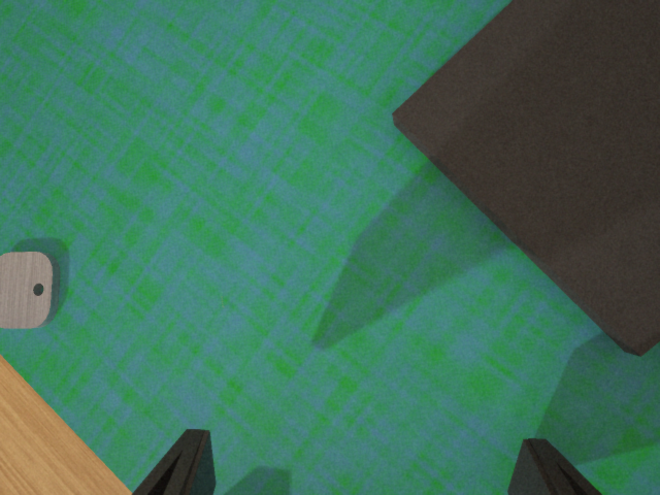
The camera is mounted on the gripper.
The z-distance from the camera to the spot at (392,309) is 4.5 inches.
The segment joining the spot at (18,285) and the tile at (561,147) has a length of 6.4 inches.
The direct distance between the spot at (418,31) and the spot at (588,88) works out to 1.9 inches.
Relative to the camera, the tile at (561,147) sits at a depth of 4.0 inches.
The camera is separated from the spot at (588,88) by 4.0 inches.
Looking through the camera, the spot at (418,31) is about 4.7 inches away.
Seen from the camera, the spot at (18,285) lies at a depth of 5.4 inches.
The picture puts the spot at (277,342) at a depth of 4.7 inches.
